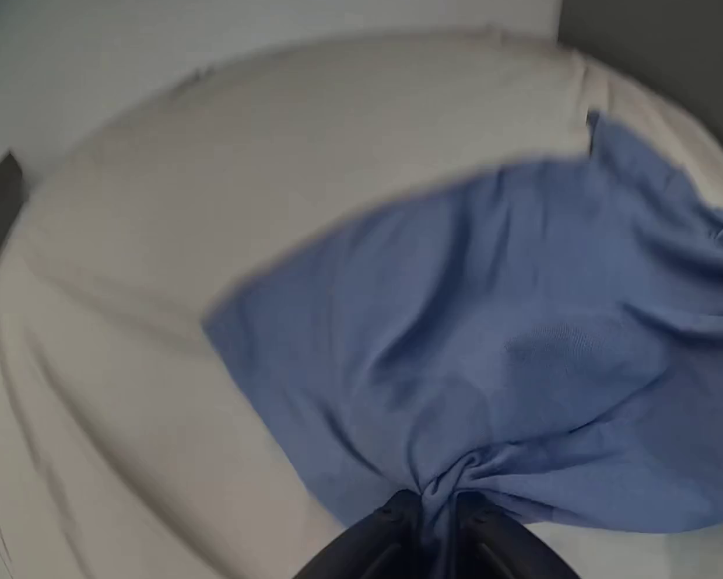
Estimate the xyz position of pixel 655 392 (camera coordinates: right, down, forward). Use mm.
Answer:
(193, 62, 152)

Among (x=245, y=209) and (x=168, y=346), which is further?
(x=245, y=209)

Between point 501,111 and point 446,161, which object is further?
point 501,111

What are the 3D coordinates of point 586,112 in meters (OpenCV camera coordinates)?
(0.341, -0.315, 0.415)

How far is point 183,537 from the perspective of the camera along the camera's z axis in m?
0.162

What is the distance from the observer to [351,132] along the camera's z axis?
0.400m

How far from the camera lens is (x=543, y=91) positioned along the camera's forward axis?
0.466m

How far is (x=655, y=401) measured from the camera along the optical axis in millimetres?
148

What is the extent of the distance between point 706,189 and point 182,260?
2.185ft

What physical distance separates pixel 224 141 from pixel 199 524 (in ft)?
1.543

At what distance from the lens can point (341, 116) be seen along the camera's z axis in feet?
1.427

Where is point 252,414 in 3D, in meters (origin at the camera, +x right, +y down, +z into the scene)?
(-0.075, 0.077, 0.202)

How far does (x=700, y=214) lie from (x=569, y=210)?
0.192 meters

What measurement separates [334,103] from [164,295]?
36.5 centimetres

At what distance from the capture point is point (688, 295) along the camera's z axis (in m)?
0.180

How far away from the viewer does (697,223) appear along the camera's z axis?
222 mm

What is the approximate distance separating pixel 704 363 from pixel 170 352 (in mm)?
416

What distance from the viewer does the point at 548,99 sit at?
0.444 meters

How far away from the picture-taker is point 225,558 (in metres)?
0.151

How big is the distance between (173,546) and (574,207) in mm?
409

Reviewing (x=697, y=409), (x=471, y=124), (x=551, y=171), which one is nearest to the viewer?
(x=697, y=409)

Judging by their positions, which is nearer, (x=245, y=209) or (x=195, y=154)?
(x=245, y=209)

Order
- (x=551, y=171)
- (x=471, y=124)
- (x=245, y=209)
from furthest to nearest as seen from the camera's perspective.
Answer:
(x=471, y=124) > (x=245, y=209) > (x=551, y=171)
